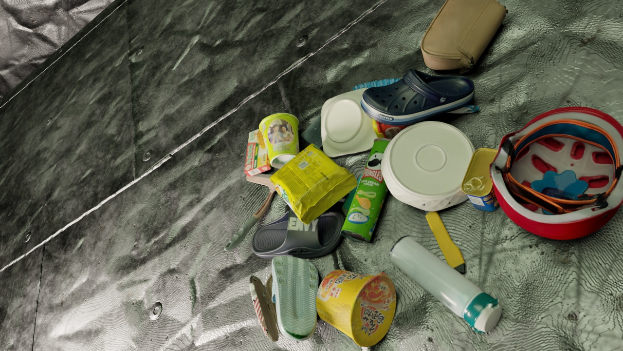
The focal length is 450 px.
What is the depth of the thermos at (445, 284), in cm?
84.0
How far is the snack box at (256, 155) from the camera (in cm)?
129.3
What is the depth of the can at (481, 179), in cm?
87.4
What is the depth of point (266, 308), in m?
0.973
